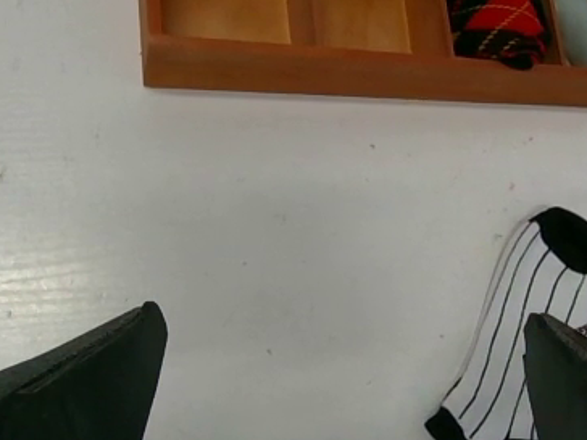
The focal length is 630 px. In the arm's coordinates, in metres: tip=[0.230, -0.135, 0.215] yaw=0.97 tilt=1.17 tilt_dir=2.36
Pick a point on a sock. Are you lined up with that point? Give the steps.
Sock: pixel (557, 269)
Where the gripper would land if lowered straight down: (204, 369)
Error right in the image ~ 0.231 m
Error up in the image ~ 0.076 m
Image right, in the arm's axes = (cos(yaw), sin(yaw)) = (cos(0.97), sin(0.97)) = (0.565, 0.825)
Image up, in the arm's axes = (-sin(yaw), cos(yaw)) = (-0.825, 0.565)
Move = error right * image right + error up * image up = 0.231 * (0.565, 0.825) + 0.076 * (-0.825, 0.565) = (0.068, 0.234) m
Target = tip + move = (0.230, -0.135) + (0.068, 0.234) = (0.298, 0.099) m
Length of the move = sqrt(0.068**2 + 0.234**2) = 0.244 m
Lined up (within 0.02 m)? 0.244 >= 0.02, so no
